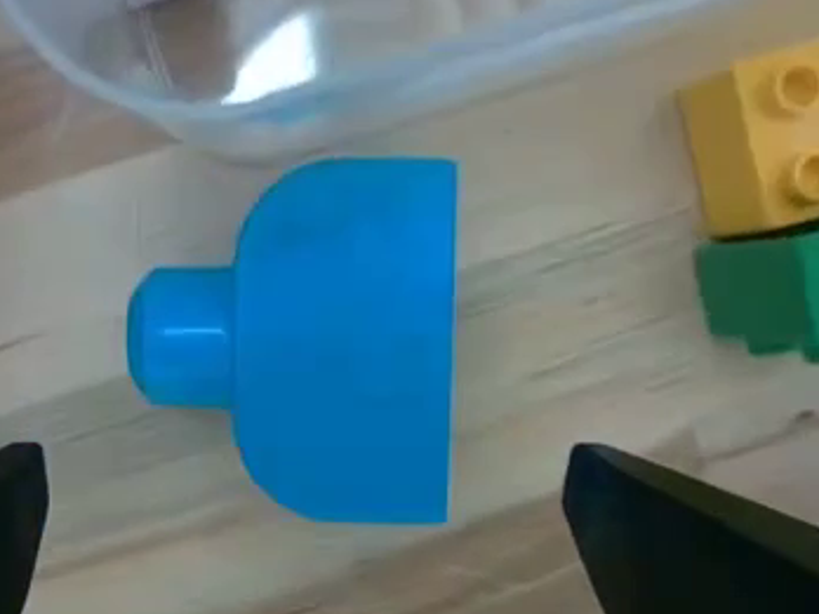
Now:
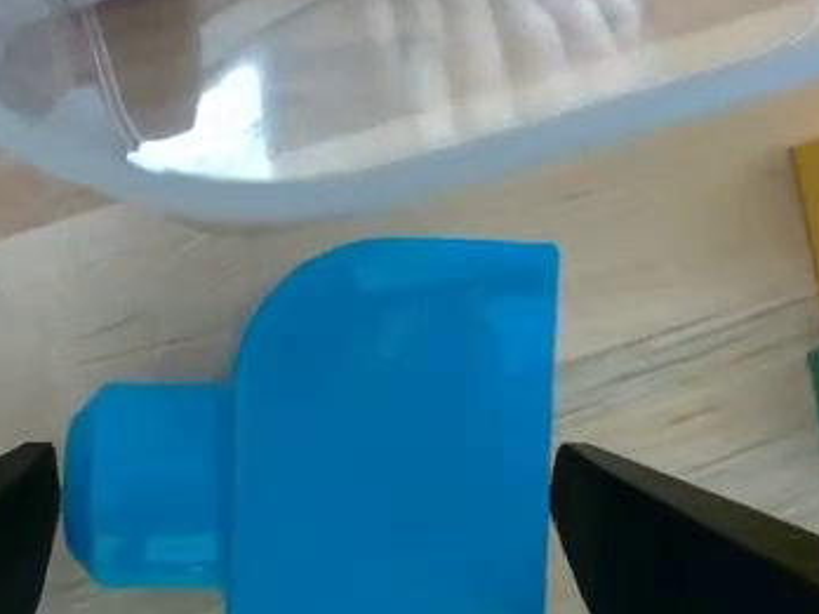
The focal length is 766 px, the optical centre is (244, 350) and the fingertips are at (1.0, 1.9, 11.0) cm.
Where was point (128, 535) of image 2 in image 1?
[169, 368]
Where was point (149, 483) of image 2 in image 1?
[182, 325]
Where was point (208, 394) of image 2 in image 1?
[221, 274]
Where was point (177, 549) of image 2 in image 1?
[201, 378]
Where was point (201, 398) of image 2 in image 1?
[216, 278]
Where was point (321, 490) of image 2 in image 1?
[293, 328]
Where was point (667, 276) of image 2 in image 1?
[582, 193]
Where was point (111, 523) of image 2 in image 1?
[158, 360]
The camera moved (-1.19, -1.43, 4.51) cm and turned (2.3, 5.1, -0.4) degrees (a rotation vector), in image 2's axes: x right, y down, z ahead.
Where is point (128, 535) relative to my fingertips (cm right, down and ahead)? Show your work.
In image 1: (169, 368)
Lens distortion: small
With the camera's turn undone = (169, 368) rotated by (-2.3, -5.1, 0.4) degrees = (99, 398)
Disparity in y = 398 - 535 = -137 px
Pixels from centre = 398 - 350 = 48 px
Depth = (focal length * move down - pixels from centre * move ahead) / disparity = (766 * (-1.43) - 48 * 4.51) / (-137) = (-1095.38 - 216.48) / (-137) = -1311.86 / (-137) = 9.6 cm
Right of the camera = (x - centre x) * depth / focal length = (128 - 244) * 9.6 / 766 = -1.5 cm
Down from the camera = (y - centre y) * depth / focal length = (535 - 350) * 9.6 / 766 = 2.3 cm
Offset = (right, down, depth) - fingertips = (-1.5, 2.3, 9.6) - (1.0, 1.9, 11.0) = (-2.5, 0.4, -1.4) cm
Would the fingertips close on that exact spot? maybe
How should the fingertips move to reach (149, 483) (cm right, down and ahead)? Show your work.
In image 1: (182, 325)
Lens distortion: small
With the camera's turn undone = (182, 325) rotated by (-2.3, -5.1, 0.4) degrees = (113, 355)
Disparity in y = 355 - 483 = -128 px
Pixels from centre = 355 - 350 = 5 px
Depth = (focal length * move down - pixels from centre * move ahead) / disparity = (766 * (-1.43) - 5 * 4.51) / (-128) = (-1095.38 - 22.55) / (-128) = -1117.93 / (-128) = 8.7 cm
Right of the camera = (x - centre x) * depth / focal length = (149 - 244) * 8.7 / 766 = -1.1 cm
Down from the camera = (y - centre y) * depth / focal length = (483 - 350) * 8.7 / 766 = 1.5 cm
Offset = (right, down, depth) - fingertips = (-1.1, 1.5, 8.7) - (1.0, 1.9, 11.0) = (-2.1, -0.4, -2.3) cm
Would the fingertips close on that exact spot? maybe
